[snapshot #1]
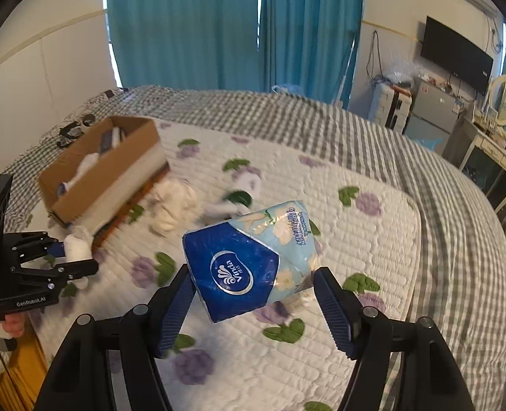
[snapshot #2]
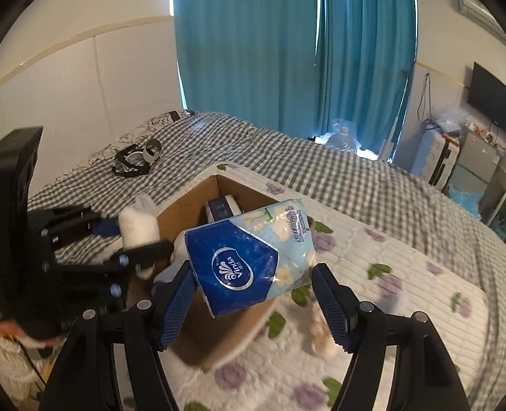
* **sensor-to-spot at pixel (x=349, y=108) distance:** 1745 mm
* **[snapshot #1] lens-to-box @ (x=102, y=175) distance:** 243 mm
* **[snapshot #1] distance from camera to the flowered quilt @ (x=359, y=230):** 263 mm
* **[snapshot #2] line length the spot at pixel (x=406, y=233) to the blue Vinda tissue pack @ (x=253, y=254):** 366 mm
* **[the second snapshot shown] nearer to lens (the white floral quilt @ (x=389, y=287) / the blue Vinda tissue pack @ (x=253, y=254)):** the blue Vinda tissue pack
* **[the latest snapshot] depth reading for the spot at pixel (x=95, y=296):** 83 mm
